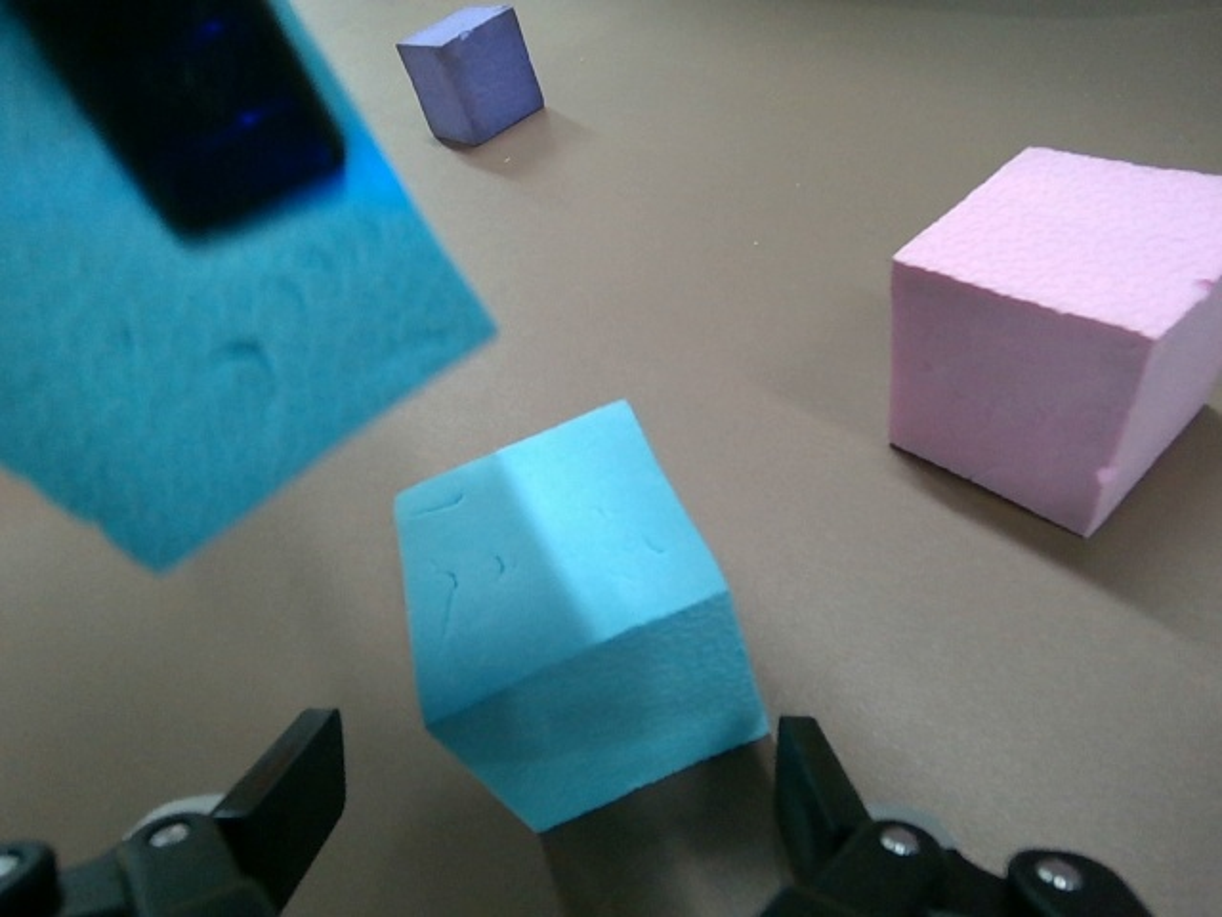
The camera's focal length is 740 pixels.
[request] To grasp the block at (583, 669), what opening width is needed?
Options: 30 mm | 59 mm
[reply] 59 mm
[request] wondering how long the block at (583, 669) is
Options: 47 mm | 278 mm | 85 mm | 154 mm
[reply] 85 mm
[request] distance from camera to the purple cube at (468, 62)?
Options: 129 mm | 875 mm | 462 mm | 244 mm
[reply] 462 mm
